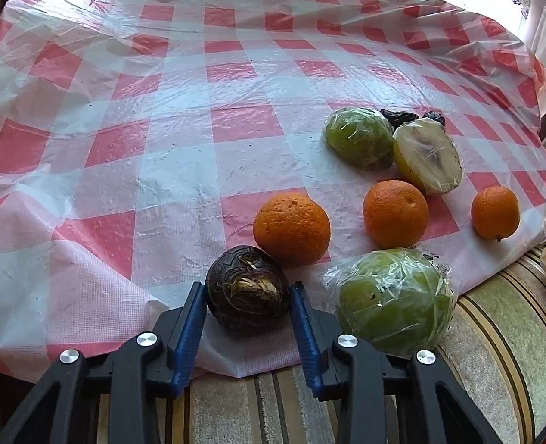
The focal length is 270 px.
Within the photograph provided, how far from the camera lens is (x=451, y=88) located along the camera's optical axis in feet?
1.118

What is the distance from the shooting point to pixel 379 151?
18.0 cm

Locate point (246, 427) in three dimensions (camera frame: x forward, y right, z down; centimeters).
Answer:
(9.3, -1.0, 9.2)

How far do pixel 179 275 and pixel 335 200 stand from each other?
0.109 m

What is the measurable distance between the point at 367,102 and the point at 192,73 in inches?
8.11

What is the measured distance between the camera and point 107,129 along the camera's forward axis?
0.209m

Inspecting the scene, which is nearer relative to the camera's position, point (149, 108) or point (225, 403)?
point (225, 403)

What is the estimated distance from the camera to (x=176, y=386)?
62 millimetres

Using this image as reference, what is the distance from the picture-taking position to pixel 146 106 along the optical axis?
0.229m

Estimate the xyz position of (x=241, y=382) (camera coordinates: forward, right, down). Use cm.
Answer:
(10.9, -1.3, 7.6)

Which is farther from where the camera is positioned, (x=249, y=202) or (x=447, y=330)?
(x=249, y=202)

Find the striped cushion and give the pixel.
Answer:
[506,327]

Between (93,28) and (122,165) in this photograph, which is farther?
(93,28)

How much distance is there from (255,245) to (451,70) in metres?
0.613

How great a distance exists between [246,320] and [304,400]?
0.156 feet

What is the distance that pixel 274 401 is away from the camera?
10.2 cm

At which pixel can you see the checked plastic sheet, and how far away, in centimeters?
[178,81], 26.1 centimeters

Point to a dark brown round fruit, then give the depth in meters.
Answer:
[246, 288], 0.109 meters

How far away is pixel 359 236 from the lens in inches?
6.25

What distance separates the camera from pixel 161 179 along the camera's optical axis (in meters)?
0.174
